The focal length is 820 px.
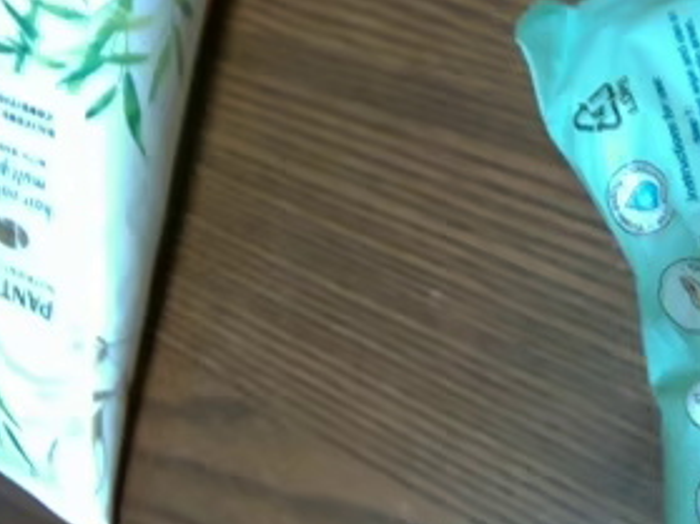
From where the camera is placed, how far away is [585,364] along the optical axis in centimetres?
16.5

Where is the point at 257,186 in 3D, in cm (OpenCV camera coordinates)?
(-2.3, -1.9, 21.4)

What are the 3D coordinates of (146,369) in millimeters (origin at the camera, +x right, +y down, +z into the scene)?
(-56, 31, 236)

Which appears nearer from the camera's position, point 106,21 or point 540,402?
point 540,402

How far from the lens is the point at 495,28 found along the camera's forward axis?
17.7cm

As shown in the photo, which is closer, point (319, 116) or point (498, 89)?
point (498, 89)

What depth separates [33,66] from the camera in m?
0.20

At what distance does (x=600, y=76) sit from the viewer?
5.42 inches

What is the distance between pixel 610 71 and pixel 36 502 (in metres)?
0.22

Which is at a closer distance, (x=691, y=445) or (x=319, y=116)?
(x=691, y=445)

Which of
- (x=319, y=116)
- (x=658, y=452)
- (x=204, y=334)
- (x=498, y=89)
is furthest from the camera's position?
(x=204, y=334)

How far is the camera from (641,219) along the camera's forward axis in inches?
5.28

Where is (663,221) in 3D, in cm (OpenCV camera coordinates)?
(5.3, -0.7, 13.2)

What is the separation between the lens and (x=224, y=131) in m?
0.22

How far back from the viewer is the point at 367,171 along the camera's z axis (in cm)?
19.6

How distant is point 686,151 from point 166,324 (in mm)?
152

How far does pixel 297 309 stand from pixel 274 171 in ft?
0.12

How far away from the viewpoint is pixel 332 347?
0.659ft

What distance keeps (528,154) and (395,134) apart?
34 mm

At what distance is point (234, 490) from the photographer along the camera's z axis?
0.716ft

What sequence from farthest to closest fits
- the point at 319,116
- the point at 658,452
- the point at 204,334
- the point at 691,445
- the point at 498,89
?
the point at 204,334 > the point at 319,116 > the point at 498,89 > the point at 658,452 > the point at 691,445

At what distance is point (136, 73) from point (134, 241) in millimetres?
42

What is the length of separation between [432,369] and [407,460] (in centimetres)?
2.3
